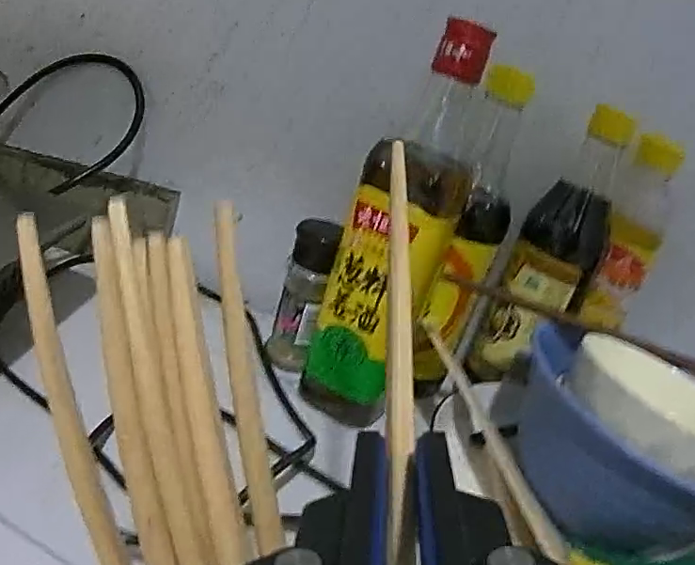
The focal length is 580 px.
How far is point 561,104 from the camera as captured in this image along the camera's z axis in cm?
40.6

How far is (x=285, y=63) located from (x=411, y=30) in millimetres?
98

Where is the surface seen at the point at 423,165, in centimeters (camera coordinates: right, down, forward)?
(4.2, -6.6, 31.9)

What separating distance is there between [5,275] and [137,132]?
20.1 centimetres

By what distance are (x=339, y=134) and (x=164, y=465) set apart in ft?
1.19

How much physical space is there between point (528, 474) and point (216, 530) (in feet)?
0.74

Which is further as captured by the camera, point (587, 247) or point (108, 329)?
point (587, 247)

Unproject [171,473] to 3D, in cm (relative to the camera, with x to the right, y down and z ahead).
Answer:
(-3.6, 3.8, 10.9)

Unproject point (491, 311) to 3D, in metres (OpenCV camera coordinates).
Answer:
(0.105, 0.021, 0.415)

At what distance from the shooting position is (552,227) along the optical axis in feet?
1.22

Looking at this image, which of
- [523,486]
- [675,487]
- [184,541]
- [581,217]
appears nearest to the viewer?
[184,541]

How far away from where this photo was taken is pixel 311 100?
16.87 inches

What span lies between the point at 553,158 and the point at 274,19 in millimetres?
241

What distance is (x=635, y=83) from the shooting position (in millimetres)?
391

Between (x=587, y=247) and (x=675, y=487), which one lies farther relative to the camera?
(x=587, y=247)

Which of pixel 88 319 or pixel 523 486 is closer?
pixel 523 486

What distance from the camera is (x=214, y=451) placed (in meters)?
0.12

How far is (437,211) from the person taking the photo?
32.0 cm

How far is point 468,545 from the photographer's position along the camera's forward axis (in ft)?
0.27

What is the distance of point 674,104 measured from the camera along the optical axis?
0.39 metres

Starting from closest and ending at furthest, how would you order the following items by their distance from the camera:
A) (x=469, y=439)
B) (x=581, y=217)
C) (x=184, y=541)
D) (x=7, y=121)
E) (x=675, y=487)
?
(x=184, y=541) → (x=675, y=487) → (x=469, y=439) → (x=581, y=217) → (x=7, y=121)

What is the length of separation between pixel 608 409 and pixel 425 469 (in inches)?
7.55

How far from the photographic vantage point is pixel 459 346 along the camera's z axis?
1.374 ft
